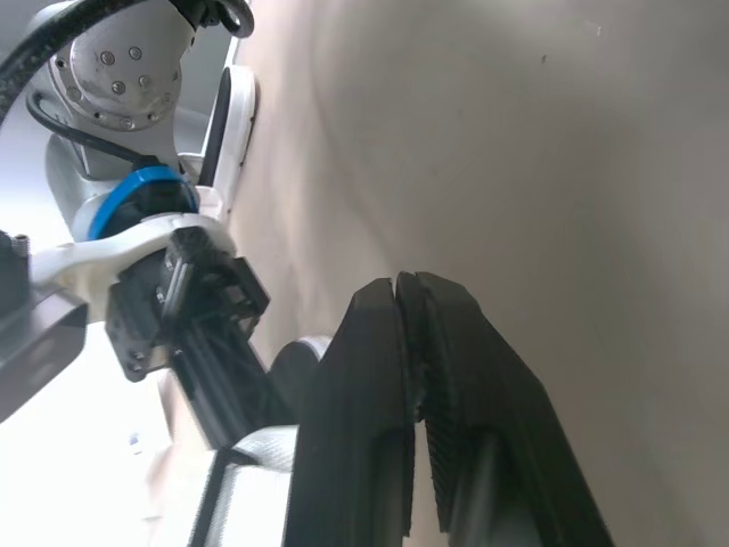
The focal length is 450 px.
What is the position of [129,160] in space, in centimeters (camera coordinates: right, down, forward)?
(-11.7, -5.6, 21.9)

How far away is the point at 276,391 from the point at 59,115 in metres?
0.159

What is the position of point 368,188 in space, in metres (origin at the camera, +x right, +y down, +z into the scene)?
(0.000, -0.038, 0.201)

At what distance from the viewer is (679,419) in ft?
0.260

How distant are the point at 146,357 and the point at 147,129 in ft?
0.388

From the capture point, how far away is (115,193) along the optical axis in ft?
0.673

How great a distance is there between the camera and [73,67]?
0.191 meters

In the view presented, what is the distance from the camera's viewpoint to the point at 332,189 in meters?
0.238

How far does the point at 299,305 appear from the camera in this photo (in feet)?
0.845

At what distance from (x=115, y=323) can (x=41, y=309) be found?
0.098ft

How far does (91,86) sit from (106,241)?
0.078 metres

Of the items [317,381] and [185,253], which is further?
[185,253]

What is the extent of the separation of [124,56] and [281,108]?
16.8 centimetres

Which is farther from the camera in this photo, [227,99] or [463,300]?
[227,99]

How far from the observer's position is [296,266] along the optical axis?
27.0 cm

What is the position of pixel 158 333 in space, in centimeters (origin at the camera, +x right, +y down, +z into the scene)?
(-8.1, 2.3, 17.4)

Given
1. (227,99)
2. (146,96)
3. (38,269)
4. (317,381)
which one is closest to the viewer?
(317,381)

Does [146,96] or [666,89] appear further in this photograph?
[146,96]

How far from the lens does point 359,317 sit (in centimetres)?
7.6

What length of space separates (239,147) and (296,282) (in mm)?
225

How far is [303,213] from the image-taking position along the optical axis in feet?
0.894

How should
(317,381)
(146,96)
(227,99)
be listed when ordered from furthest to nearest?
(227,99), (146,96), (317,381)

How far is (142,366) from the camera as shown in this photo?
183mm
